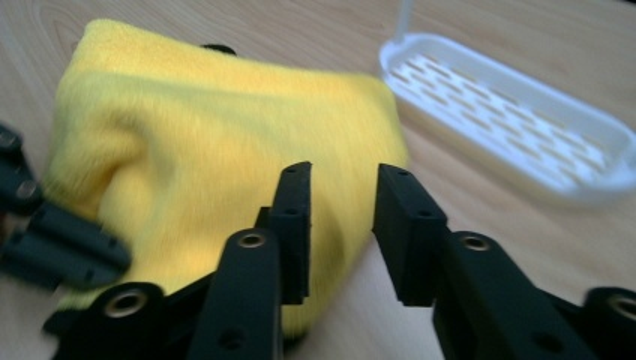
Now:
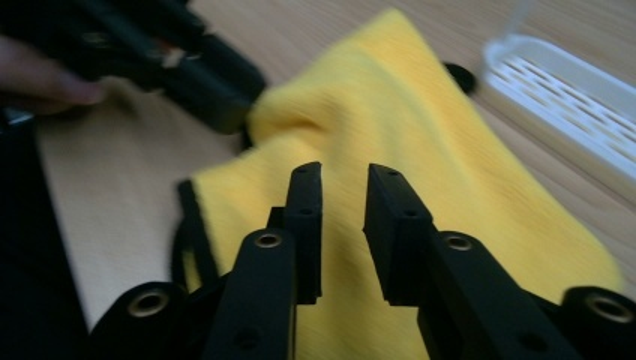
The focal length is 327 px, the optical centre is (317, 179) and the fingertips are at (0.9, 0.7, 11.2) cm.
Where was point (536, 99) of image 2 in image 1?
[435, 99]
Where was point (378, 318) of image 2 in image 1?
out of view
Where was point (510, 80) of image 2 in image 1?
[409, 80]
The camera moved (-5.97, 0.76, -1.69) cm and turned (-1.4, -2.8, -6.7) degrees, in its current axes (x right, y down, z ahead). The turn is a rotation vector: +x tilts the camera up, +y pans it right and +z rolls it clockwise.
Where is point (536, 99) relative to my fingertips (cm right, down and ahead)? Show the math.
Same point in image 1: (435, 99)
Lens distortion: small
Corrected for the turn = (435, 99) rotated by (1.4, 2.8, 6.7) degrees = (463, 104)
Shift in x = 463 - 536 = -73 px
Pixels from centre = 463 - 317 = 146 px
Depth = (focal length × move right - pixels from centre × move ahead) / shift = (327 × (-5.97) - 146 × (-1.69)) / (-73) = (-1952.19 - (-246.74)) / (-73) = -1705.45 / (-73) = 23.4 cm
Right of the camera ≈ 15.9 cm
Down from the camera ≈ -5.8 cm
From the fingertips = (right, down, depth) - fingertips = (15.9, -5.8, 23.4) - (0.9, 0.7, 11.2) = (15.0, -6.5, 12.2) cm
Is that point where the fingertips would close? no
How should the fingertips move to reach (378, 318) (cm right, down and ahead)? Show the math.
Same point in image 1: out of view, so can't triangulate
Depth ≈ 12.2 cm
Right of the camera = (x - centre x) × depth / focal length = (378 - 317) × 12.2 / 327 = 2.3 cm
Down from the camera = (y - centre y) × depth / focal length = (318 - 179) × 12.2 / 327 = 5.2 cm
From the fingertips = (right, down, depth) - fingertips = (2.3, 5.2, 12.2) - (0.9, 0.7, 11.2) = (1.4, 4.5, 1.0) cm
Is that point where the fingertips would close? no
